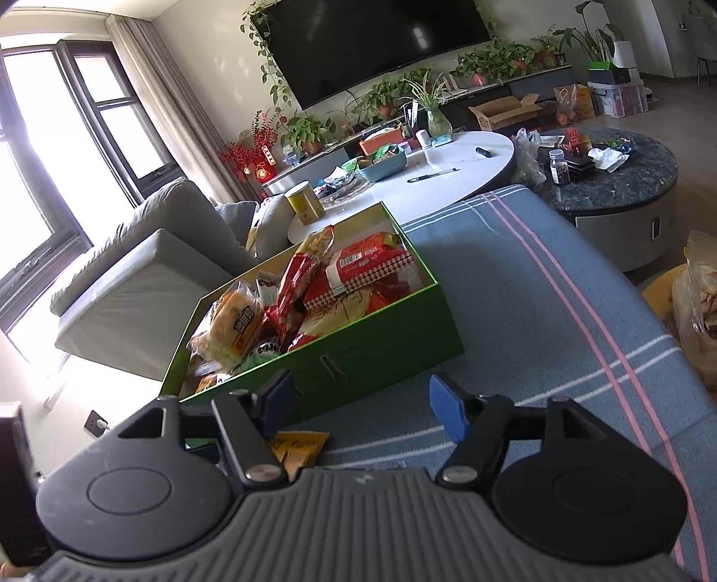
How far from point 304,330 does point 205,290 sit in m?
0.452

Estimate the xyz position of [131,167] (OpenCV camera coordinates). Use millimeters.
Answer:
(-1424, -800, 1595)

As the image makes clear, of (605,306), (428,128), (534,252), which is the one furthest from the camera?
(428,128)

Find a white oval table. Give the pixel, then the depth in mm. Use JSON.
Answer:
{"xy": [448, 166], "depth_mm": 870}

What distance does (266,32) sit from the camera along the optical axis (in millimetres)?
1795

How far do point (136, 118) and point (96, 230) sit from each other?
110.0 cm

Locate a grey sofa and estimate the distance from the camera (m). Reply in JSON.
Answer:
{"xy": [148, 269], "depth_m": 0.523}

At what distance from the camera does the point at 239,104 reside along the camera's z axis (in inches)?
84.64

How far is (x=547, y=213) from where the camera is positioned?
326 mm

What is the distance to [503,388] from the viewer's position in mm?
204

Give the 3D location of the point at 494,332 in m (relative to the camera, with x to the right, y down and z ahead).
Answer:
(0.103, 0.028, 0.245)

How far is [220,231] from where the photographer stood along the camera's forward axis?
2.278ft

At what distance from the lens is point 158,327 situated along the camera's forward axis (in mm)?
668

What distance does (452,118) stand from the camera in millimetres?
2099

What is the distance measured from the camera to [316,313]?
279 mm

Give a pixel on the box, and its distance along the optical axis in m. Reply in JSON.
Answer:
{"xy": [381, 349], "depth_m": 0.233}

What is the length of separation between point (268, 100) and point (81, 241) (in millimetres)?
1706

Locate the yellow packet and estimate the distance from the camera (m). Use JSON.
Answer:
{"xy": [298, 448], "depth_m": 0.224}

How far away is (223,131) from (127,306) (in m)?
2.219

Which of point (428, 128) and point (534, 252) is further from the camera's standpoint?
point (428, 128)

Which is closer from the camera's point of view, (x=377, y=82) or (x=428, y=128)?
(x=428, y=128)

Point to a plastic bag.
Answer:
(699, 305)

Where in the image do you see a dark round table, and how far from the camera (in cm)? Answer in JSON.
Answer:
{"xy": [628, 179], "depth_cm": 58.5}
